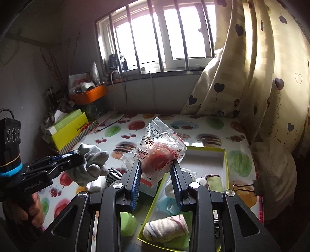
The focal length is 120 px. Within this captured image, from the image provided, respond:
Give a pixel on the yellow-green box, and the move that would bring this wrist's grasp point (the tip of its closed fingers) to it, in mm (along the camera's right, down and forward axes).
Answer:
[224, 155], offset (195, 29, 158)

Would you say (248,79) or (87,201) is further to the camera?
(248,79)

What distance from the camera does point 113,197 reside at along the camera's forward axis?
0.213 ft

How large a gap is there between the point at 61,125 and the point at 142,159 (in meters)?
0.634

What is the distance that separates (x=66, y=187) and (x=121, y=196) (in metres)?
0.390

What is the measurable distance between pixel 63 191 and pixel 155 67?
74.0 cm

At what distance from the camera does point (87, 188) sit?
0.276 m

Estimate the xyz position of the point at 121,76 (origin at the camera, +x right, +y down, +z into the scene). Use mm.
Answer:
(-218, -361, 693)

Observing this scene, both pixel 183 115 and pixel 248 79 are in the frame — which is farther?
pixel 183 115

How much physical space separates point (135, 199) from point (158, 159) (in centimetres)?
4.3

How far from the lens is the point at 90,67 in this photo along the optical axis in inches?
27.26

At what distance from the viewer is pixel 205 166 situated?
0.307 metres

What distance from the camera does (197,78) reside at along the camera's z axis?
525mm

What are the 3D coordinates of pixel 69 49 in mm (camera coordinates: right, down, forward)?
(-718, -692, 620)

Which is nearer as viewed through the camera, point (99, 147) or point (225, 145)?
point (225, 145)

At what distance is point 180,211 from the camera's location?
19.5cm

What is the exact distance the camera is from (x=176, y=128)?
0.504 metres

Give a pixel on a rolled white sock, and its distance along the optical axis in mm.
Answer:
[167,229], 150 mm

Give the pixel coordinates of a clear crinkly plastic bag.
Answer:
[161,153]

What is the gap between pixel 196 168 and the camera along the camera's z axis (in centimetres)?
30.6
